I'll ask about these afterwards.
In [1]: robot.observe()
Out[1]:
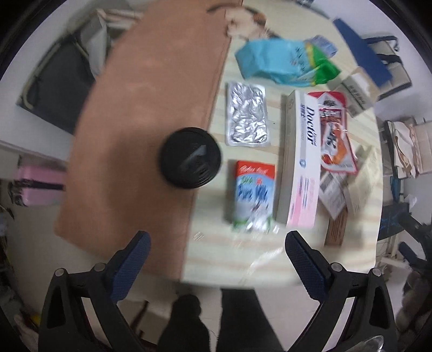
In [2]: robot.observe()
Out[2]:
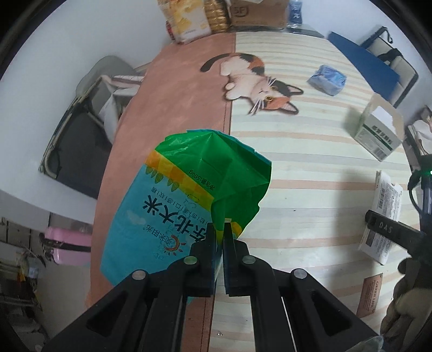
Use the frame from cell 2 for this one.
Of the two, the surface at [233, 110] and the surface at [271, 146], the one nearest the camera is the surface at [271, 146].
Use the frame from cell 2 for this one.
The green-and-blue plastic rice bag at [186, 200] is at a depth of 11.3cm.
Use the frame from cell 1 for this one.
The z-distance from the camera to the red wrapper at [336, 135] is 24.4cm.
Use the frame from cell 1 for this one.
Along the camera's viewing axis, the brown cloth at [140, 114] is 24.0cm out.
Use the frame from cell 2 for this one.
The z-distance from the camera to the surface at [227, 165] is 11.6cm.
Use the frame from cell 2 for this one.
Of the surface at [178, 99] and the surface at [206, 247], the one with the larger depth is the surface at [178, 99].
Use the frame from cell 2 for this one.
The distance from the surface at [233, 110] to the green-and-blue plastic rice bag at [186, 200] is 21.7cm.
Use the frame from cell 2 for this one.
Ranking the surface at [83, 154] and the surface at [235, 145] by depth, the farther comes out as the surface at [83, 154].
